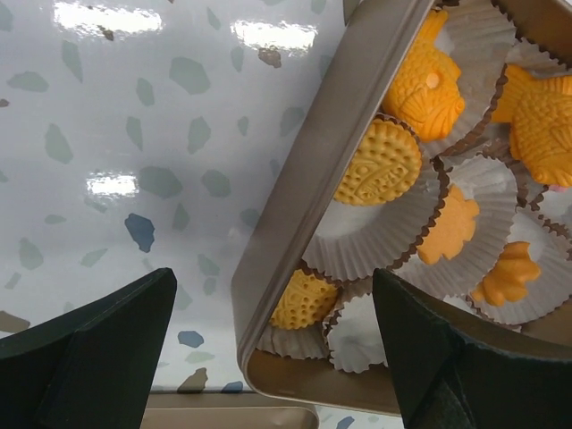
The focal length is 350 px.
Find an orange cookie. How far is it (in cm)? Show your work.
Pixel: (453, 228)
Endpoints: (433, 264), (467, 200)
Size in pixels = √((467 - 433)² + (264 - 200)²) = 72 px
Physical size ≈ 4.0 cm
Depth = focal length · physical size / size in pixels = 350 · 4.0 / 72 = 19.4 cm
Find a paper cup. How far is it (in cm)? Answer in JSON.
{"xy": [485, 180], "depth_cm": 18.3}
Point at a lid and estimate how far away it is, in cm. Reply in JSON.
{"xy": [207, 410], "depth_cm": 22.6}
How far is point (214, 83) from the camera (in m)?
0.152
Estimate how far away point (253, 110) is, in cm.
16.0
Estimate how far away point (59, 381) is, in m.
0.073
